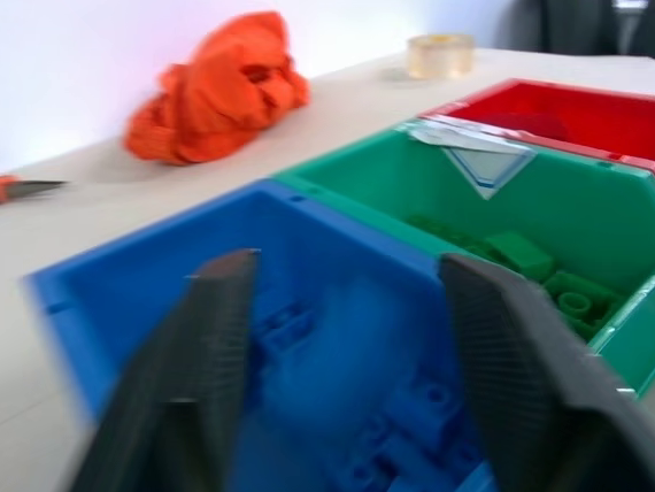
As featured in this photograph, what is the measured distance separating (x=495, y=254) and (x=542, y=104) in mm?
162

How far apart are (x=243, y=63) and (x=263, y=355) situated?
349 millimetres

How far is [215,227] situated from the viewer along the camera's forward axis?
0.212 metres

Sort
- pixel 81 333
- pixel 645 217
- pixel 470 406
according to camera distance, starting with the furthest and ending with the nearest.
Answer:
pixel 645 217, pixel 81 333, pixel 470 406

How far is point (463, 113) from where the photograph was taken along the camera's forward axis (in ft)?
0.998

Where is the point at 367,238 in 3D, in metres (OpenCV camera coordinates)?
(0.015, -0.003, 0.175)

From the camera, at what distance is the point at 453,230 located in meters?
0.289

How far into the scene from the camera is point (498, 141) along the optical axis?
25.2cm

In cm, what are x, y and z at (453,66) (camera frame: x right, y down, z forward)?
(19.6, -28.1, 70.5)

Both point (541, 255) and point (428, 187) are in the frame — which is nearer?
point (541, 255)

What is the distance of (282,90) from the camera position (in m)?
0.494

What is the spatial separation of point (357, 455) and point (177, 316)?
127mm

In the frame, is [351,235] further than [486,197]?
No

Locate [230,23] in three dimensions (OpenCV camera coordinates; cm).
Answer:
(-11.4, -26.2, 52.3)

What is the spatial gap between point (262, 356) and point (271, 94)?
34.8 cm

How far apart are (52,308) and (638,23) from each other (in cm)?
125.3

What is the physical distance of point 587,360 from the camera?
0.206ft

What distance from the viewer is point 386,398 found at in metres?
0.183

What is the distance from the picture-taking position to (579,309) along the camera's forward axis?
0.695 ft

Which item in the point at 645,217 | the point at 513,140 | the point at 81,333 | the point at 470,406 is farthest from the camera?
the point at 513,140

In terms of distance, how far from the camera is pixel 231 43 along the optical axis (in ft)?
1.525

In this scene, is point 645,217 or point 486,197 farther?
point 486,197

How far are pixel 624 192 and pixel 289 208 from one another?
0.510 feet
